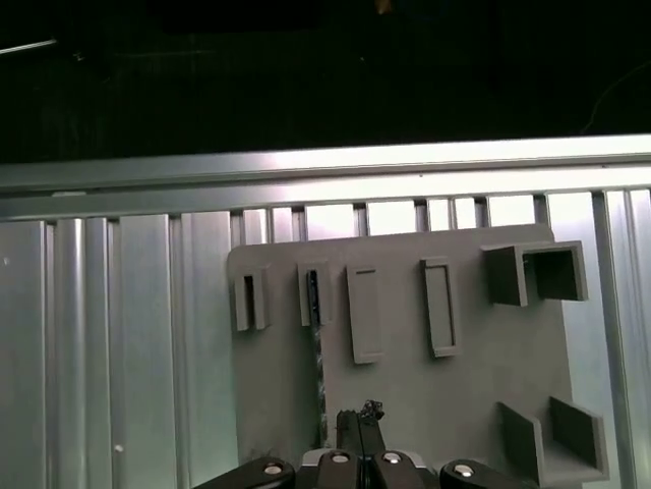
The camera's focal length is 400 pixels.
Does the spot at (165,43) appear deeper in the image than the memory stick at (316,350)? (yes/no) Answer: yes
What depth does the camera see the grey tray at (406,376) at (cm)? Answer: I'd say 24.7 cm.
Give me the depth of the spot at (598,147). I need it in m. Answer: 0.264 m.
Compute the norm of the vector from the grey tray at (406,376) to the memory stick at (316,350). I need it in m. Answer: I'd say 0.058 m.
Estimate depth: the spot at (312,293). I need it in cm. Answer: That's 22.6 cm.
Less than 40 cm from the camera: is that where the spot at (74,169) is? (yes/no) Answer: yes
